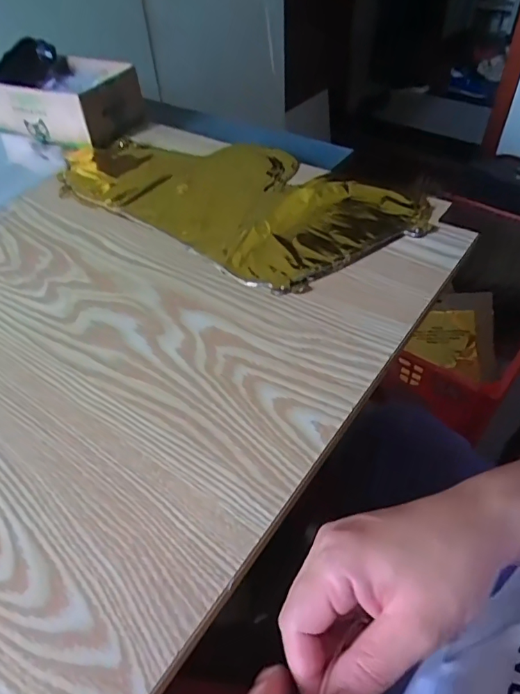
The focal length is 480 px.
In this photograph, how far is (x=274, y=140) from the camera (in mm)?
758

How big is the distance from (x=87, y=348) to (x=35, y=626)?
0.682 ft

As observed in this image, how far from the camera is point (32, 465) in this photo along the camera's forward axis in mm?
328

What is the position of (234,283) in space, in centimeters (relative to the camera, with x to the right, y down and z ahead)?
(-2.3, -5.9, 44.5)

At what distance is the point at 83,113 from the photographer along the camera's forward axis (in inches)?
24.59

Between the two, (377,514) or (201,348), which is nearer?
(377,514)

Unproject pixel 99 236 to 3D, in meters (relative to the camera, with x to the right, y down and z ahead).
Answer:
(-0.174, -0.120, 0.521)

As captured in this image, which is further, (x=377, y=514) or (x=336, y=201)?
(x=336, y=201)

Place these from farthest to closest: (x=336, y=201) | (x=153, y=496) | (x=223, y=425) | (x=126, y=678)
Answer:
(x=336, y=201) > (x=223, y=425) > (x=153, y=496) > (x=126, y=678)

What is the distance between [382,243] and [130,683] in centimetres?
40.6

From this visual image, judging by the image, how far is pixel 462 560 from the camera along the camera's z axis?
8.38 inches

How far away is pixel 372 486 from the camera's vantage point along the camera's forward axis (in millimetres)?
625

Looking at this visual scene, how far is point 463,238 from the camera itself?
47.4 centimetres

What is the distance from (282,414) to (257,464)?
0.143 ft

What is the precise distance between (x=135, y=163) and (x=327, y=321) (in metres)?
0.404

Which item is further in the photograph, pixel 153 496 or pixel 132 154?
pixel 132 154

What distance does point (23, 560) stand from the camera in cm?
28.4

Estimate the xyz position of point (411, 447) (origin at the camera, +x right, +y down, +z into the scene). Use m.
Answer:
(0.187, 0.125, 0.596)

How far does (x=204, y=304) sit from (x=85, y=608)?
25.2cm

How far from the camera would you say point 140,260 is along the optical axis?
0.488m

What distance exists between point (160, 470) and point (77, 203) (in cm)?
39.0

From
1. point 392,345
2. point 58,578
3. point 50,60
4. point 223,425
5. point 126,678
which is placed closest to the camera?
point 126,678

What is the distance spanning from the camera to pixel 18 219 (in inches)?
21.96
